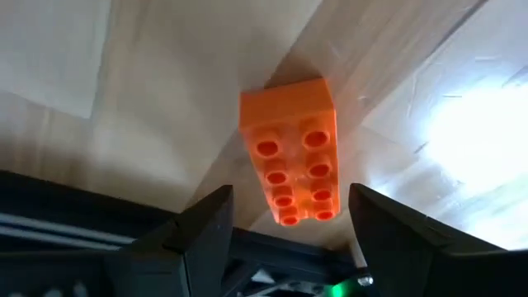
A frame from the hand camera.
To pick up the orange-red block seen at (286, 124), how wide is it across?
Options: 0.7 centimeters | 3.1 centimeters | 1.5 centimeters | 0.4 centimeters
Answer: 3.1 centimeters
Where along the depth axis is the orange-red block seen at (286, 124), counting from the camera?
Options: 9.0 centimeters | 2.8 centimeters | 5.0 centimeters
Answer: 9.0 centimeters
